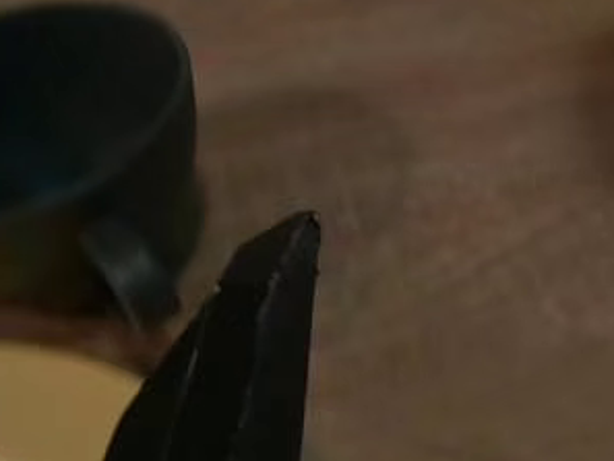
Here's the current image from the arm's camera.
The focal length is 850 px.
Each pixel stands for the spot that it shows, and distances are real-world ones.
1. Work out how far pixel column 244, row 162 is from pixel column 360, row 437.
That's roughly 112 mm.
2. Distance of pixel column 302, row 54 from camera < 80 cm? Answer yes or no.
Yes.
